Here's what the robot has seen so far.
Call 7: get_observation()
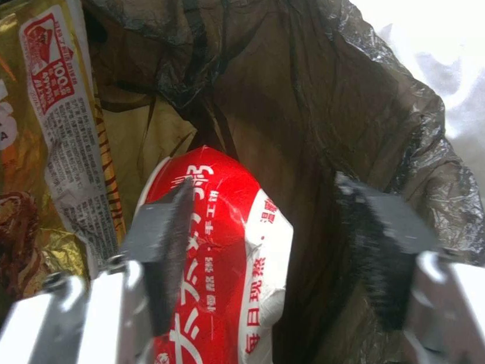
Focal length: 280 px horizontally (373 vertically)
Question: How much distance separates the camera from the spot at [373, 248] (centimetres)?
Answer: The z-distance from the camera to the spot at [373, 248] is 9.5 centimeters.

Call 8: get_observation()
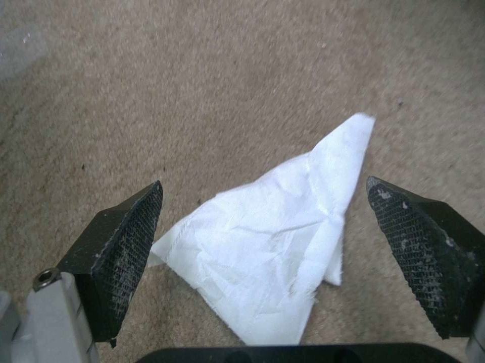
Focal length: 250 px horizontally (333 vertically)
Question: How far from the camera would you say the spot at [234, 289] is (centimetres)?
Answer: Seen from the camera, the spot at [234, 289] lies at a depth of 13.5 centimeters.

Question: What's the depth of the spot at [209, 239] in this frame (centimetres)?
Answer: The depth of the spot at [209, 239] is 14.4 centimeters.

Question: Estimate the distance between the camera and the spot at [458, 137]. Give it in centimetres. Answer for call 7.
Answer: The image puts the spot at [458, 137] at a depth of 31.3 centimeters.

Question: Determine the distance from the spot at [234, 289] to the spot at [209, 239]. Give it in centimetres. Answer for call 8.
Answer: The actual distance between the spot at [234, 289] and the spot at [209, 239] is close to 2.6 centimeters.

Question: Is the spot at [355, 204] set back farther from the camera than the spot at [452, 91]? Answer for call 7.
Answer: no

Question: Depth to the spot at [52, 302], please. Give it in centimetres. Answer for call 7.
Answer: The image puts the spot at [52, 302] at a depth of 7.0 centimeters.

